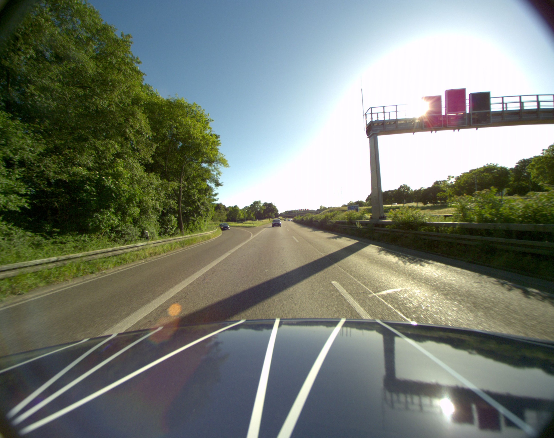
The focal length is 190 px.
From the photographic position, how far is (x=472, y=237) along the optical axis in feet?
22.3

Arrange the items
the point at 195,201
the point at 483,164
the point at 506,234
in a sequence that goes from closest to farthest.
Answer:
the point at 506,234 → the point at 195,201 → the point at 483,164

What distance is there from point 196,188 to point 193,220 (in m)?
5.08

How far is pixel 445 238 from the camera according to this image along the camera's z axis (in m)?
7.30

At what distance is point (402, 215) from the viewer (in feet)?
35.8

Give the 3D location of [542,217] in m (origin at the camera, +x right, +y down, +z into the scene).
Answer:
(7.16, -0.11, 5.27)

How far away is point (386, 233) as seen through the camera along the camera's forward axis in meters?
11.4

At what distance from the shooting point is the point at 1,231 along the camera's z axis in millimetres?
6645

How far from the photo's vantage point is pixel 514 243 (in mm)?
5466

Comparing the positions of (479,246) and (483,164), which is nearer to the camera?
(479,246)

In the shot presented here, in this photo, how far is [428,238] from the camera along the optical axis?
8.21m

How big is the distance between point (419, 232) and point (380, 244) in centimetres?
206

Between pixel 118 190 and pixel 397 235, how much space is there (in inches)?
584

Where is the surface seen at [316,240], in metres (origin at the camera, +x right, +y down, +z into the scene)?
(2.70, 1.38, 13.74)

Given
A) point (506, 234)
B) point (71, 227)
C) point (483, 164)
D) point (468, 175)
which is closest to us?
point (506, 234)

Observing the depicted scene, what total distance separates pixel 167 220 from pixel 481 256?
67.0ft

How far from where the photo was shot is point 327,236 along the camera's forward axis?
16318mm

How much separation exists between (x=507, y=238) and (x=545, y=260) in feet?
4.90

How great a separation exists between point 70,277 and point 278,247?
8323mm

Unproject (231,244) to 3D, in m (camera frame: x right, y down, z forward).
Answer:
(-3.40, 1.67, 14.27)

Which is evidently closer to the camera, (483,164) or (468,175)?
(468,175)

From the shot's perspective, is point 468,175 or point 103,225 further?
point 468,175

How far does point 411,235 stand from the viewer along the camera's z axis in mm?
9194
